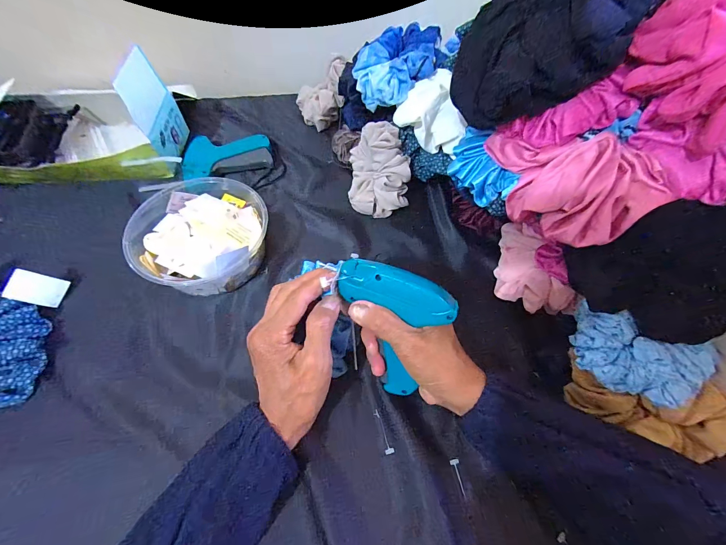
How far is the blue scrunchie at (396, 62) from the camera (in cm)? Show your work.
Endpoints: (361, 99), (439, 27)
Physical size ≈ 13.3 cm
Size in pixels = √((439 − 361)² + (99 − 27)²) = 106 px
Focal length ≈ 320 px
Distance = focal length × physical size / size in pixels = 320 × 13.3 / 106 = 40.2 cm
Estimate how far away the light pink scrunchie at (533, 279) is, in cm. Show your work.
Endpoints: (531, 228), (531, 313)
Physical size ≈ 9.1 cm
Size in pixels = 313 − 228 = 85 px
Distance = focal length × physical size / size in pixels = 320 × 9.1 / 85 = 34.3 cm
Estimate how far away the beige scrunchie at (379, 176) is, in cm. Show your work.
Endpoints: (382, 121), (377, 218)
Physical size ≈ 12.5 cm
Size in pixels = √((382 − 377)² + (218 − 121)²) = 97 px
Distance = focal length × physical size / size in pixels = 320 × 12.5 / 97 = 41.2 cm
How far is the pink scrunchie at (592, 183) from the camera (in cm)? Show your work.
Endpoints: (505, 201), (675, 197)
Physical size ≈ 13.9 cm
Size in pixels = √((675 − 505)² + (201 − 197)²) = 170 px
Distance = focal length × physical size / size in pixels = 320 × 13.9 / 170 = 26.2 cm
